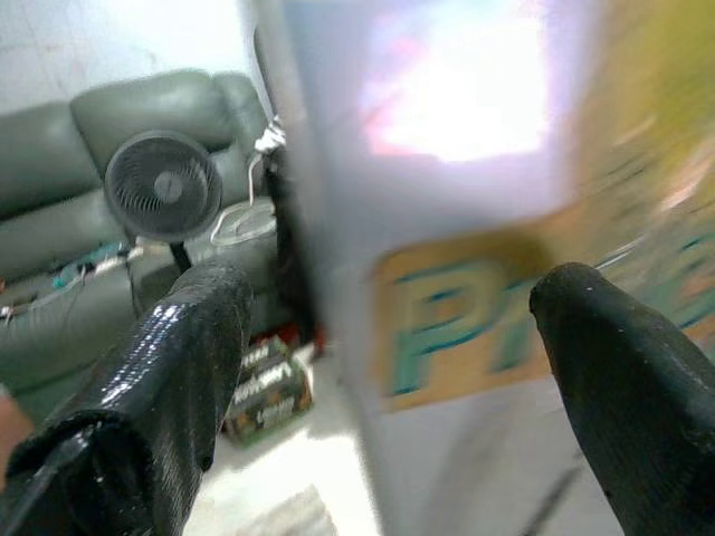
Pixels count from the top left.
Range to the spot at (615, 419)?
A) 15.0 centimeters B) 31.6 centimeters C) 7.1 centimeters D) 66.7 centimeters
C
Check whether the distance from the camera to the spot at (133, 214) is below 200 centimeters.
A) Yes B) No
A
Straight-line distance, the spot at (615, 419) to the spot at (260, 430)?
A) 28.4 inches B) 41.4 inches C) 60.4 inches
B
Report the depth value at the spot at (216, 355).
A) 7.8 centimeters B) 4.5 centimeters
A
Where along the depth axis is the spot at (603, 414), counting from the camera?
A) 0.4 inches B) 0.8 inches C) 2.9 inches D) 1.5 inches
C
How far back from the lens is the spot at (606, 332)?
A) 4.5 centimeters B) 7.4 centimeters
B
